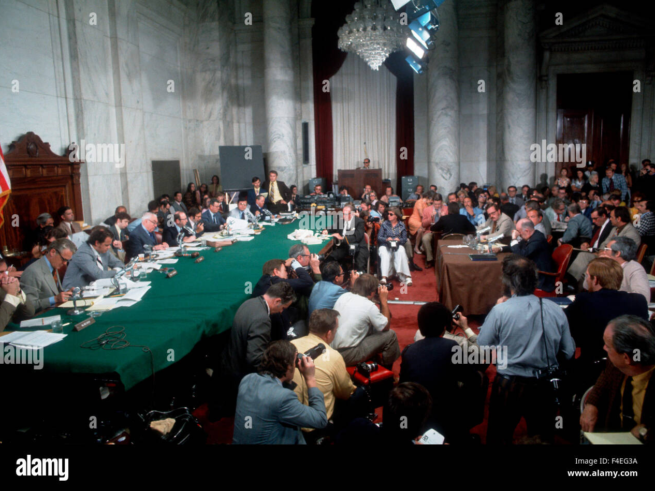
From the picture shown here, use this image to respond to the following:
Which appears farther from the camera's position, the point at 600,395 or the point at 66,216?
the point at 66,216

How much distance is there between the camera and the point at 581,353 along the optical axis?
3.52 m

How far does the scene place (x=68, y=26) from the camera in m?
8.14

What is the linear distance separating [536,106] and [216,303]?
11.5m

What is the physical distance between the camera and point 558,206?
8366 millimetres

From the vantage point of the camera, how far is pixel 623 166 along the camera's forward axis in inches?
463

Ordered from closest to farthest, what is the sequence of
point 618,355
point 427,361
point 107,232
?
point 618,355 → point 427,361 → point 107,232

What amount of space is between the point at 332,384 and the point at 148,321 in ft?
4.97

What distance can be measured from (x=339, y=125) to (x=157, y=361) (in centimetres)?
1211

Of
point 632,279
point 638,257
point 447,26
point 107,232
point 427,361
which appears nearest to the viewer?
point 427,361

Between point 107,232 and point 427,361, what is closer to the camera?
point 427,361

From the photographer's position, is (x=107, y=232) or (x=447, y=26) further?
(x=447, y=26)

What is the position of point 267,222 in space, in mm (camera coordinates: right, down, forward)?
(-1151, -436, 9342)

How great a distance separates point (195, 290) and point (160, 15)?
30.2ft

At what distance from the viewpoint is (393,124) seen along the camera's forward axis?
1421 centimetres

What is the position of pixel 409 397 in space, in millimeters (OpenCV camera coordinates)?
(368, 679, 2182)

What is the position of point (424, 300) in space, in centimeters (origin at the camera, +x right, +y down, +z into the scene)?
(141, 80, 711)

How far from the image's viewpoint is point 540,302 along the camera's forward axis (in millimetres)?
3080

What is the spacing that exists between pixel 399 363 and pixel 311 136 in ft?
34.4

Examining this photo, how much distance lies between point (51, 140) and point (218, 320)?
567 centimetres

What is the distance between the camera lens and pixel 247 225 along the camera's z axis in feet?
28.2

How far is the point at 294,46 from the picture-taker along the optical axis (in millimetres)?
13897

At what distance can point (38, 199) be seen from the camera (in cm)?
729
